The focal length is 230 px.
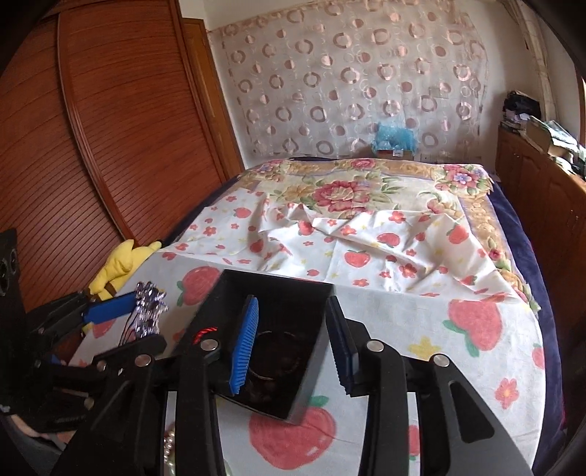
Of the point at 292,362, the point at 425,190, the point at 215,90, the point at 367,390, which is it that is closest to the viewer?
the point at 367,390

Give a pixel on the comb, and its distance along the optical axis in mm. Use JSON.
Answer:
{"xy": [148, 311], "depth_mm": 129}

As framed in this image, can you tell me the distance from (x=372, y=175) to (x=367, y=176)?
0.081 ft

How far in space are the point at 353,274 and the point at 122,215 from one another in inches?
35.15

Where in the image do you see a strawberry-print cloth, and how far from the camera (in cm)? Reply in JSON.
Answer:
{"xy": [421, 311], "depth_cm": 21.0}

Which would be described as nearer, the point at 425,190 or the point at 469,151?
the point at 425,190

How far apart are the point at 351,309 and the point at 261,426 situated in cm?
15.6

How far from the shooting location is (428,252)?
1.924 ft

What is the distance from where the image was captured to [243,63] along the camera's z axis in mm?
1503

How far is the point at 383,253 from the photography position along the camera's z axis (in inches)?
25.28

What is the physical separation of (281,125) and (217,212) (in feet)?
4.401

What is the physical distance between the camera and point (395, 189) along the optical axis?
92.5 cm

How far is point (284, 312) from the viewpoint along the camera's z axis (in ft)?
0.782

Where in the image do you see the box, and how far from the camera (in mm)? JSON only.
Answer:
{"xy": [293, 293], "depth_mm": 220}

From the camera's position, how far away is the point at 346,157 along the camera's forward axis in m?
1.855

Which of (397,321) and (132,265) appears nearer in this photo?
(397,321)

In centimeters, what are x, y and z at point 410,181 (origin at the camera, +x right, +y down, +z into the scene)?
(56.3, -31.1, 94.1)

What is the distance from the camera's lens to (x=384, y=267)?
599 millimetres

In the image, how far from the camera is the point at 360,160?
1186mm

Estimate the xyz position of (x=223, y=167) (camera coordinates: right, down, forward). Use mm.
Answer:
(-417, -483, 1276)
